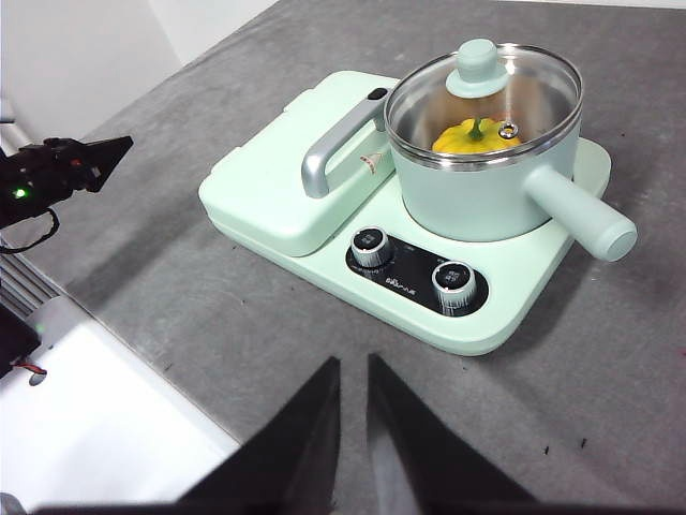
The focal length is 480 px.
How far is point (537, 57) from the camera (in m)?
0.404
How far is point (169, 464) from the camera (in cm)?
41.1
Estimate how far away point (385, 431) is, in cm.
9.1
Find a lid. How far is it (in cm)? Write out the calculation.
Pixel: (532, 101)
Opposite edges: (386, 104), (580, 104)
Size in the image = 580 − 386 = 194 px
Actual size ≈ 15.2 cm
Distance from the camera = focal length × actual size / size in the image = 480 × 15.2 / 194 = 37.6 cm
